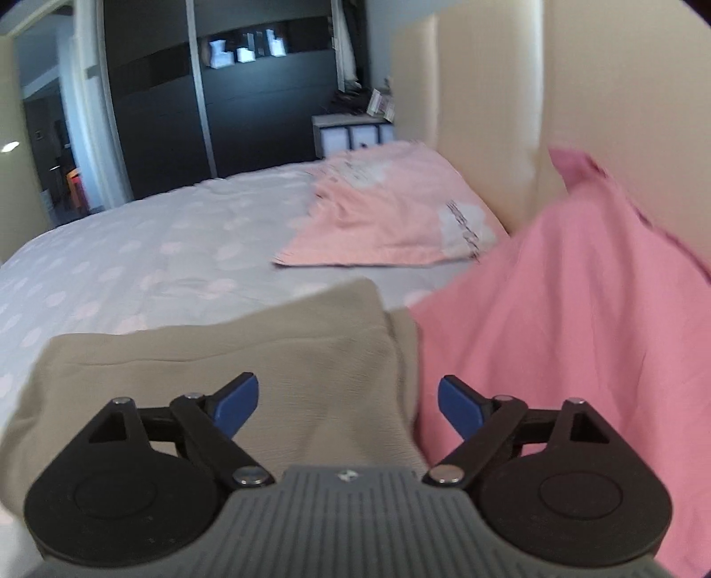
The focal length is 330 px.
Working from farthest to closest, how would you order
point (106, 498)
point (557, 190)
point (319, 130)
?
1. point (319, 130)
2. point (557, 190)
3. point (106, 498)

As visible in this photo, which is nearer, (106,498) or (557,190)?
(106,498)

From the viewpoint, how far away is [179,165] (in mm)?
1937

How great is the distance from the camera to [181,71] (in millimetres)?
1584

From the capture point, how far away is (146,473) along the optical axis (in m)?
0.051

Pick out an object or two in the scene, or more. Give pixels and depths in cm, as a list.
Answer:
- light pink pillow [391,214]: 60.1 cm
- pink cloth [578,320]: 20.2 cm
- beige garment [249,356]: 25.8 cm

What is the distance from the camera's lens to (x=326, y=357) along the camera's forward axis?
255mm

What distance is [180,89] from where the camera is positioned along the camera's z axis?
1.649m

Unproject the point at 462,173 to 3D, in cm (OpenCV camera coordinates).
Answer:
(26.9, -30.2, 73.4)

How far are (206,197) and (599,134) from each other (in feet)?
3.541

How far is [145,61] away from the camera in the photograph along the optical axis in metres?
1.474

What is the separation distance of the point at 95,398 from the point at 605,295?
0.437 meters

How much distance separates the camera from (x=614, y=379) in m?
0.156

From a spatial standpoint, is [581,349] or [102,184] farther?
[102,184]

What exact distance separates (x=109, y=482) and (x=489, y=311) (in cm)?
29.1

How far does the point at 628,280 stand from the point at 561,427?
190 millimetres

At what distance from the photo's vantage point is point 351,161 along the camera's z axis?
0.838 m

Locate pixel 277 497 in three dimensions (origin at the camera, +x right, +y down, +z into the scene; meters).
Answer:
(-0.013, 0.035, 0.051)
